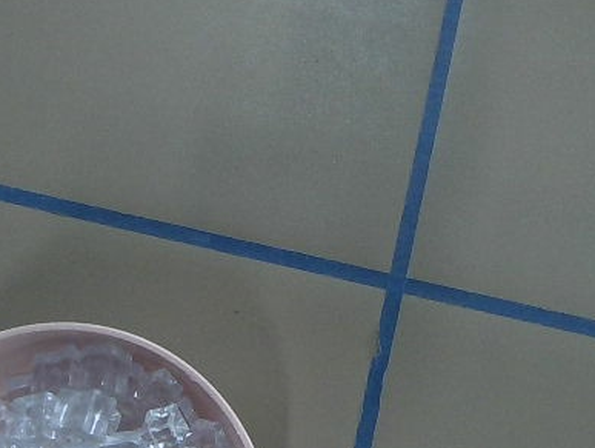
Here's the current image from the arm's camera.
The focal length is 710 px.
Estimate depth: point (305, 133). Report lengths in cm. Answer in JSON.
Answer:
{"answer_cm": 44.5}
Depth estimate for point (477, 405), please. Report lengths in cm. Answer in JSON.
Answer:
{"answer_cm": 42.6}
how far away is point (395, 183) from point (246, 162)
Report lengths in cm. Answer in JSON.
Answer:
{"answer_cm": 9.3}
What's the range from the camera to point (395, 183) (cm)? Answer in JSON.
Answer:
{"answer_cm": 44.2}
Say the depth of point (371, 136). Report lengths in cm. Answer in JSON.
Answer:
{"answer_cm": 44.6}
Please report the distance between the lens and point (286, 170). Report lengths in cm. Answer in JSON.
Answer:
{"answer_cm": 44.1}
